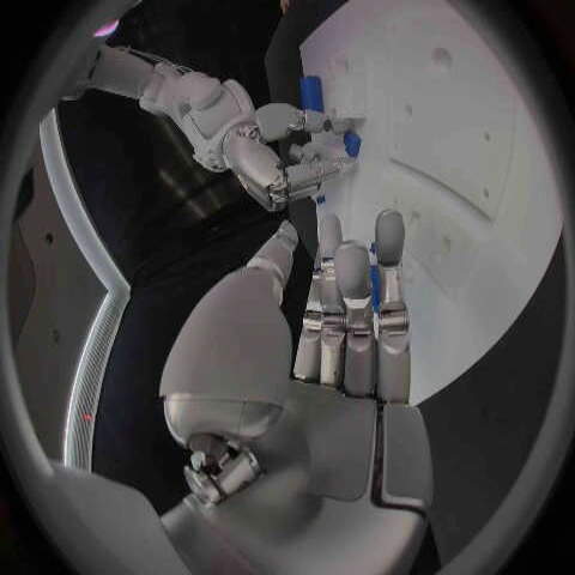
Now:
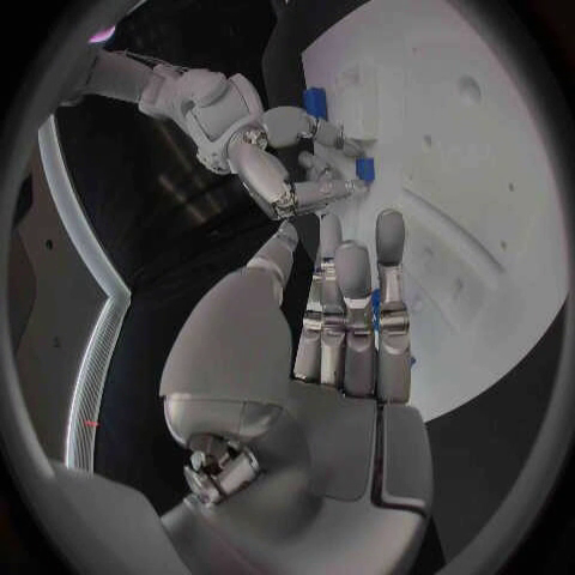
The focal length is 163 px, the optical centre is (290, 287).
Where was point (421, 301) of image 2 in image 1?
[411, 268]
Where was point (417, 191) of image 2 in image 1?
[402, 158]
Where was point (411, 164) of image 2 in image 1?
[395, 135]
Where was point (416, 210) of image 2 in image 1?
[402, 177]
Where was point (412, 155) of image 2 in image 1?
[396, 126]
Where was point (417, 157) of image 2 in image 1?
[400, 127]
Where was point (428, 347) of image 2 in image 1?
[423, 318]
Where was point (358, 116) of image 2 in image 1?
[346, 97]
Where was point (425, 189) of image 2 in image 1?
[410, 155]
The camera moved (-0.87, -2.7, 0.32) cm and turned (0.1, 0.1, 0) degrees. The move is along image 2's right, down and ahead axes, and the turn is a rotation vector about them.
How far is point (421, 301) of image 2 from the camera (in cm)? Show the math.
Match in image 1: (411, 268)
Lens distortion: too large to triangulate
Depth by eye: about 14.0 cm
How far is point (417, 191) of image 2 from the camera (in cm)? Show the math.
Match in image 1: (402, 158)
Lens distortion: too large to triangulate
Depth by eye: about 10.8 cm
